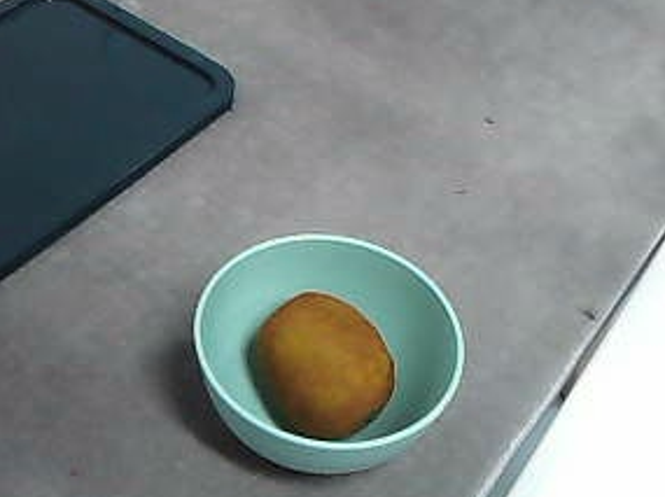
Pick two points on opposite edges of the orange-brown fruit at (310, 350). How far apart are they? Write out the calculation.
Physical size ≈ 6.7 cm
Opposite edges: (282, 307), (362, 427)
Apparent size = √((362 − 282)² + (427 − 307)²) = 144 px
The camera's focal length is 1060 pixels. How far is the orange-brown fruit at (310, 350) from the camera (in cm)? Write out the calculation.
Depth = focal length × physical size ÷ apparent size = 1060 × 6.7 ÷ 144 = 49.3 cm
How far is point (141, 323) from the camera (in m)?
0.52
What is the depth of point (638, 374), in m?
0.54
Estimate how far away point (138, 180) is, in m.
0.59
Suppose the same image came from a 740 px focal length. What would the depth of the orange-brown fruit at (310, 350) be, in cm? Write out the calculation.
Depth = focal length × physical size ÷ apparent size = 740 × 6.7 ÷ 144 = 34.4 cm
